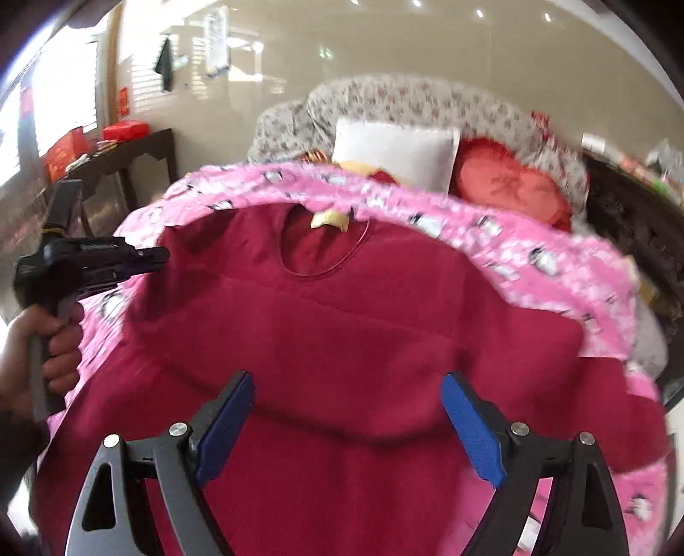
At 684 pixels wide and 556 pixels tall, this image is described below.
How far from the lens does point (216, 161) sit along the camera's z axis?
1371 mm

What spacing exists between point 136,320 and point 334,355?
234mm

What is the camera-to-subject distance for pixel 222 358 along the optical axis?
20.6 cm

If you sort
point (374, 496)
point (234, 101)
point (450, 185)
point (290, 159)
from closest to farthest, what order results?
point (374, 496) < point (450, 185) < point (290, 159) < point (234, 101)

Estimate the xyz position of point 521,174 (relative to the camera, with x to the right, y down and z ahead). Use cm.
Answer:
(55.6, -40.4, 61.3)

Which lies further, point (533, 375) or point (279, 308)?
point (279, 308)

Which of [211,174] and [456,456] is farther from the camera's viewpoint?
[211,174]

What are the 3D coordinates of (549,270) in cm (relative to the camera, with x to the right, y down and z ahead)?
(28.5, -4.6, 28.1)

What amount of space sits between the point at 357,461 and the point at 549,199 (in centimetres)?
83.9

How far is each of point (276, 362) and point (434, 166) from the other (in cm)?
74.7

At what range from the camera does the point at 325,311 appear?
0.747 ft

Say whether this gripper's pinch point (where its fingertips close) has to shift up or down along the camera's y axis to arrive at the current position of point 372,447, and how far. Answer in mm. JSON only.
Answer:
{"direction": "down", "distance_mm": 61}

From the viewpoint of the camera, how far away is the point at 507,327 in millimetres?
195

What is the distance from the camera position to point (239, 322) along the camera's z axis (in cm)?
23.2

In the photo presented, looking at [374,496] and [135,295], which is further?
[135,295]

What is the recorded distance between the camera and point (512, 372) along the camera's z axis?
0.489 ft

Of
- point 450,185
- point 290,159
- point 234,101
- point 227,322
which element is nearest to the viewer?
point 227,322

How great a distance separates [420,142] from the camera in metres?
0.68

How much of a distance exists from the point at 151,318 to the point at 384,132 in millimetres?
817

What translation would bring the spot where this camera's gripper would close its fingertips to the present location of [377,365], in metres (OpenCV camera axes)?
(0.024, 0.010, 0.061)

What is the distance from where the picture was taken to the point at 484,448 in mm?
68

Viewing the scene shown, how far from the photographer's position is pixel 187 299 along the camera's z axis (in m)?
0.25

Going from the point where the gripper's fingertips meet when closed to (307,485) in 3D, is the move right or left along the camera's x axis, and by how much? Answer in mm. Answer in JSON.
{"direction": "left", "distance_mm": 25}

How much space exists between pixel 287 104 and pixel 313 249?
3.170 ft

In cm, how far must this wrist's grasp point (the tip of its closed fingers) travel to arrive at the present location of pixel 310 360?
7.5

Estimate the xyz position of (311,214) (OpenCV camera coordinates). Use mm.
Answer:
(-40, -110, 314)

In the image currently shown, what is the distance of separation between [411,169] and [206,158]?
140.8 centimetres
